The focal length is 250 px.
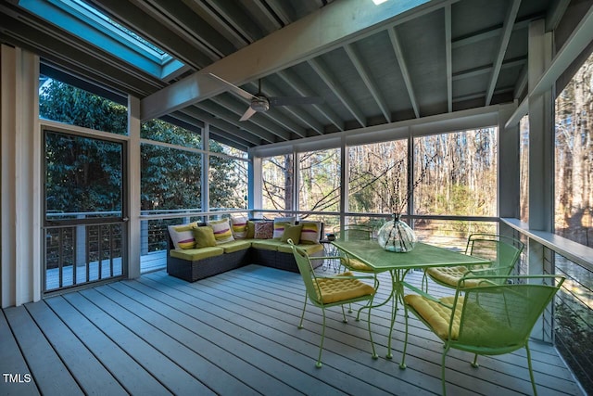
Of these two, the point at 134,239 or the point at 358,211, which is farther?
the point at 358,211

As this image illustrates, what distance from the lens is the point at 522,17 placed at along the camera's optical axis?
94.3 inches

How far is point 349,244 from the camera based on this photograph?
9.66 feet

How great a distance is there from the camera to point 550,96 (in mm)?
2291

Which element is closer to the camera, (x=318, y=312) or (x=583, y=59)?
(x=583, y=59)

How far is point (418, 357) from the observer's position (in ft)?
6.81

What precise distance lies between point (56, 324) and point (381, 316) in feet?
11.3

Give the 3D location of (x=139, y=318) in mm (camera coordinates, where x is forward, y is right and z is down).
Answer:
(2744, -1719, 1319)

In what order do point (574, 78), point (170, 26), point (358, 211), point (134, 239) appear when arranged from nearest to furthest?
point (574, 78) → point (170, 26) → point (134, 239) → point (358, 211)

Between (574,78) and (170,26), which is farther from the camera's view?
(170,26)

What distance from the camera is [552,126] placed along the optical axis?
2.27 meters

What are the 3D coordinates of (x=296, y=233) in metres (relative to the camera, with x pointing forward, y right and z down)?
(4.81, -0.01, 0.68)

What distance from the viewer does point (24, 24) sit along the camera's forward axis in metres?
2.74

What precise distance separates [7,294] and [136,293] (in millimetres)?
1333

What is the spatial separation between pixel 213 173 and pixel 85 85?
2599 mm

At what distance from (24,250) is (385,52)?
5.09 meters

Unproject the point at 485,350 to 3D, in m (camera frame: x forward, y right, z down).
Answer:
(1.46, 1.10, 0.88)

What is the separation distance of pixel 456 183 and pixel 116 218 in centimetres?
582

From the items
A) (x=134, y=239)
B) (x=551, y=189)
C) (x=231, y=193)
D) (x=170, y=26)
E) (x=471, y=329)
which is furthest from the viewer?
(x=231, y=193)

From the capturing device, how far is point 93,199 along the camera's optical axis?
375 cm

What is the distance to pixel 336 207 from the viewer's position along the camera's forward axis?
5734 millimetres

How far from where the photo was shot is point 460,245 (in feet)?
14.5

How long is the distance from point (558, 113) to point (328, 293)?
8.23 ft
